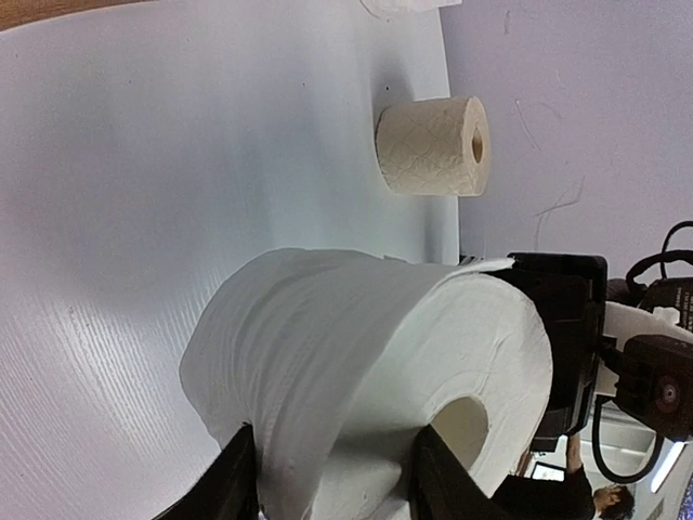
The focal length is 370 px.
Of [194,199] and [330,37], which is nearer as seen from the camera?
[194,199]

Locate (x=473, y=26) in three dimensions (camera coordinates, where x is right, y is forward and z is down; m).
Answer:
(0.241, 0.531, -0.399)

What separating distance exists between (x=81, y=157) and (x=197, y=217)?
3.70 inches

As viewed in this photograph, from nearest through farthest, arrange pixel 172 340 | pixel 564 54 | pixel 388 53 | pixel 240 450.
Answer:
pixel 240 450, pixel 172 340, pixel 388 53, pixel 564 54

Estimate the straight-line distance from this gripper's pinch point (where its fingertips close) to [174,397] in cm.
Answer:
20.2

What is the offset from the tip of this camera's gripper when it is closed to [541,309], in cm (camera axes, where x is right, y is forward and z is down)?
(9.9, 6.4, -2.6)

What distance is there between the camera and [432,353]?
8.3 cm

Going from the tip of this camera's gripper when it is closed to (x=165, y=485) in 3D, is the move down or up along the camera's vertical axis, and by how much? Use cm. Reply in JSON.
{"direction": "down", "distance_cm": 13.6}

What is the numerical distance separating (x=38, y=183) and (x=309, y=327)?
0.186 meters

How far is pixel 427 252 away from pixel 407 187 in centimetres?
15.8

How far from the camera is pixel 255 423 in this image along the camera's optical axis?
0.089 meters

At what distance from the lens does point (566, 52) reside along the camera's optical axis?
459mm

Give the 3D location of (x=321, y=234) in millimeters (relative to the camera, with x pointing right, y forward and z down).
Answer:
(-15, 357, -19)

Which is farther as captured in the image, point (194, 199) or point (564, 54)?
point (564, 54)

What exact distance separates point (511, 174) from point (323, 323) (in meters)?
0.619

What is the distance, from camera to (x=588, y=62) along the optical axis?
0.443m

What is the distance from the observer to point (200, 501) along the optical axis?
0.057 m

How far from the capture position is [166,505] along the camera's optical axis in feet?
0.781

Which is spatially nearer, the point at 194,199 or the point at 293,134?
the point at 194,199

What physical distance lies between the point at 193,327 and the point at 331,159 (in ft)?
0.676

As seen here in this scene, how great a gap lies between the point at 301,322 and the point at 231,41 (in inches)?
9.82

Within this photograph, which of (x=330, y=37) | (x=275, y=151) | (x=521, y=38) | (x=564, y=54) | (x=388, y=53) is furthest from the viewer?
(x=521, y=38)

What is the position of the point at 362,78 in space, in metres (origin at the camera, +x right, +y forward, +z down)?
(0.029, 0.379, -0.195)

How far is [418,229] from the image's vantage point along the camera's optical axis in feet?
1.712

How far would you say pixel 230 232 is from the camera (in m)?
0.274

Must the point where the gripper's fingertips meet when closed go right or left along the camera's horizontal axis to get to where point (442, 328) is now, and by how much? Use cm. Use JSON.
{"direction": "right", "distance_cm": 2.5}

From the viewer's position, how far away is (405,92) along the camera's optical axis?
455 millimetres
